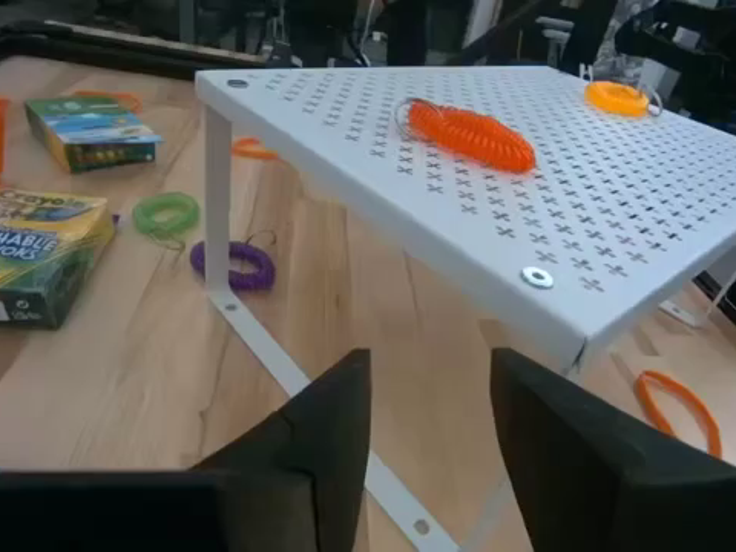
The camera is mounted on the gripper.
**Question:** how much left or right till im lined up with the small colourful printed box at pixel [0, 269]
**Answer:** Left: 22cm

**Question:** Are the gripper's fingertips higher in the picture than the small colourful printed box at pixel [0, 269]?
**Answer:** No

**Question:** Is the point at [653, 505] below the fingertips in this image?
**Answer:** Yes

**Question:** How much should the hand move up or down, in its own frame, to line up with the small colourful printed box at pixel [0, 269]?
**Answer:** Down: 3cm

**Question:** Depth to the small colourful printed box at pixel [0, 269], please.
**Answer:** 26cm

